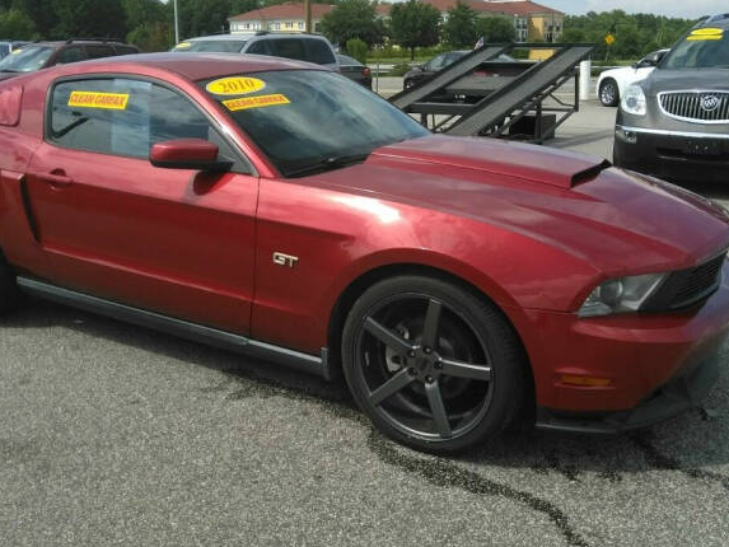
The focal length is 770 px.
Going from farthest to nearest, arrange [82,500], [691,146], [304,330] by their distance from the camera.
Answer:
1. [691,146]
2. [304,330]
3. [82,500]

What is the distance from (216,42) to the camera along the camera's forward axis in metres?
12.4

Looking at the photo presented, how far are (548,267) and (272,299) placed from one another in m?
1.15

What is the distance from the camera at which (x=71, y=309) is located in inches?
184

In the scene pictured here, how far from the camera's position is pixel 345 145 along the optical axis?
3621 mm

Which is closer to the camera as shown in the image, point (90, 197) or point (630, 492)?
point (630, 492)

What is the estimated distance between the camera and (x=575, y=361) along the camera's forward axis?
8.80 feet

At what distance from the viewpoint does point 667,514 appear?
266 cm

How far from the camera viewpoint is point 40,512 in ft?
8.57

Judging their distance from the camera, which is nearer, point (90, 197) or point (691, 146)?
point (90, 197)

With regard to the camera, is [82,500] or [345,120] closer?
[82,500]

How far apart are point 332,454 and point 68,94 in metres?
2.34

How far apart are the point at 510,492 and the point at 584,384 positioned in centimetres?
46

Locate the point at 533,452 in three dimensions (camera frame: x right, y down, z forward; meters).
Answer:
(0.65, 0.68, 3.05)

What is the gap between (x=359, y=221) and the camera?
296cm

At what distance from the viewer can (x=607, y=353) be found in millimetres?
2656

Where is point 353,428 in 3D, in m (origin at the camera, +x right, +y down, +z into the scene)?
(-0.05, 0.64, 3.24)

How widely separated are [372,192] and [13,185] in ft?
6.79

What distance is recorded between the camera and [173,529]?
99.7 inches

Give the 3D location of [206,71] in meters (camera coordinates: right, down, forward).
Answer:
(-0.76, -0.98, 3.68)

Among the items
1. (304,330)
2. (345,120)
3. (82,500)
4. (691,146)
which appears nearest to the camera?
(82,500)

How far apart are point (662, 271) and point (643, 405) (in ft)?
1.55

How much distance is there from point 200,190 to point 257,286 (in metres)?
0.50
